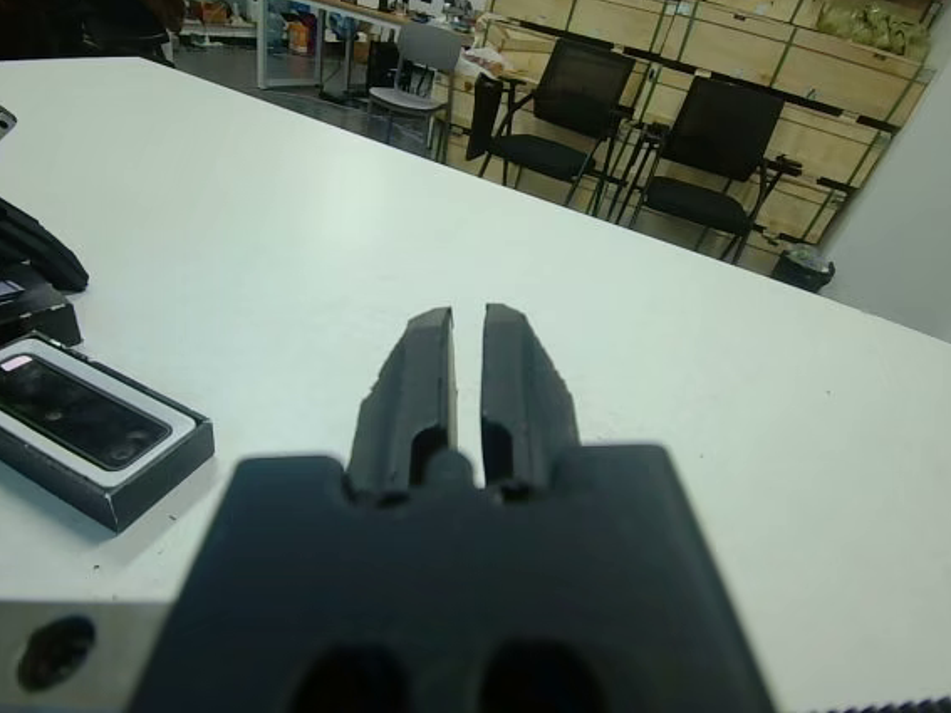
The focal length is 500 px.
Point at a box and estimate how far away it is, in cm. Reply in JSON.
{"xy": [118, 495], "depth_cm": 17.7}
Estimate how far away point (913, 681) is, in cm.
20.4
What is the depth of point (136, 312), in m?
0.293
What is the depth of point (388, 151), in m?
0.670
